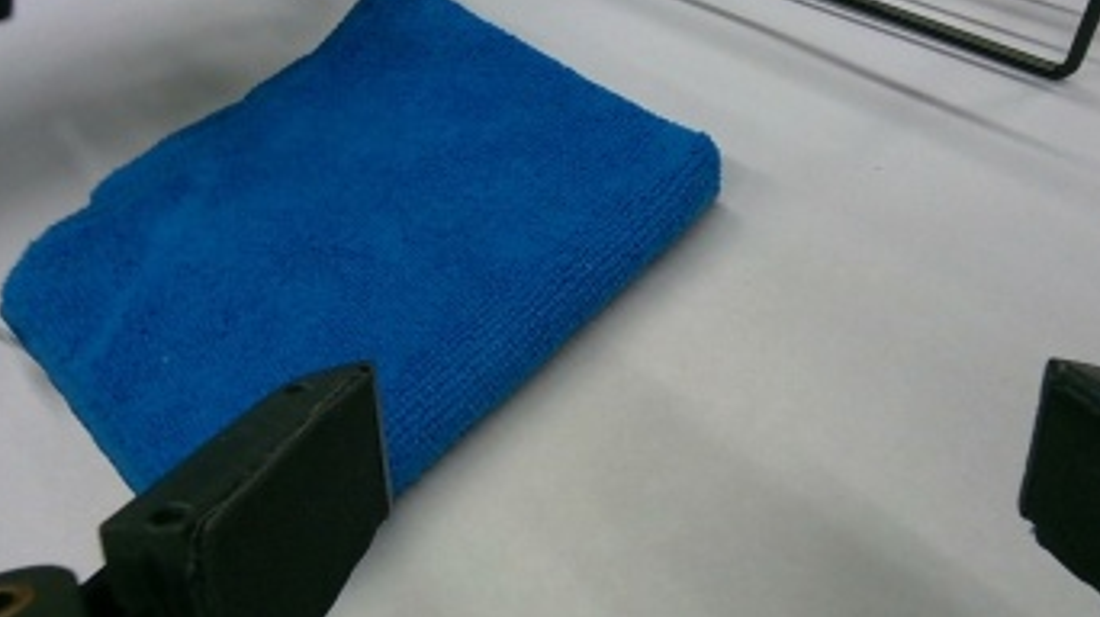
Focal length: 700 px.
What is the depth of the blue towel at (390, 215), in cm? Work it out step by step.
Physical span ≈ 15.5 cm
Edge pixels: (112, 459), (560, 67)
Apparent span = √((560 - 112)² + (459 - 67)²) = 595 px
Distance from the camera = focal length · physical span / apparent span = 700 · 15.5 / 595 = 18.2 cm
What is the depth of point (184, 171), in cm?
21.8
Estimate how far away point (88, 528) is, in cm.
16.4
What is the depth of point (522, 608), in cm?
13.6
